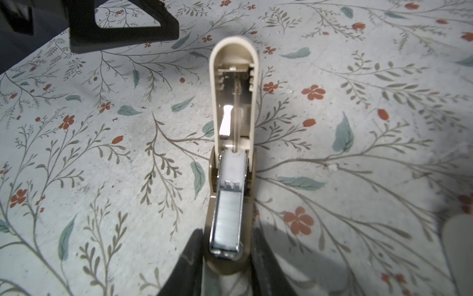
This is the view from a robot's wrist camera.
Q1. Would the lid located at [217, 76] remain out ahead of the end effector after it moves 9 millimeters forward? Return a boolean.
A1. True

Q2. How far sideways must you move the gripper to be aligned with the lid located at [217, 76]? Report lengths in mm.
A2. left 3

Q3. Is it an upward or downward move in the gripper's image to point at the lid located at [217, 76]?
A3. up

